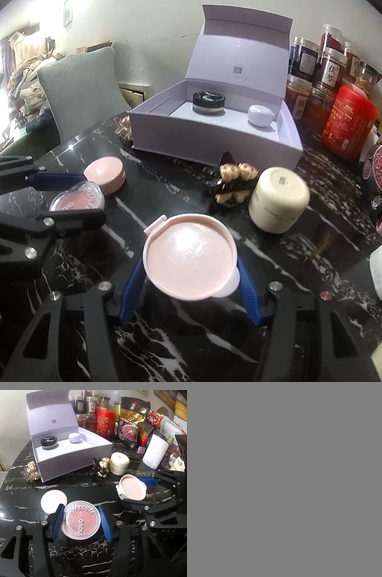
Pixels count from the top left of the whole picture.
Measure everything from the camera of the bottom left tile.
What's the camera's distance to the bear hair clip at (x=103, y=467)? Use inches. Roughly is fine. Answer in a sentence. It's roughly 8 inches from the lens.
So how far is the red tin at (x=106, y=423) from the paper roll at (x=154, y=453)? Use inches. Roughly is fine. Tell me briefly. About 11 inches apart.
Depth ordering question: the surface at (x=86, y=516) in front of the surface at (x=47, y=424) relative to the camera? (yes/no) Yes.
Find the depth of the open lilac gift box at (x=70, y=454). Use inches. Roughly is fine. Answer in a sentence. That's 7 inches.
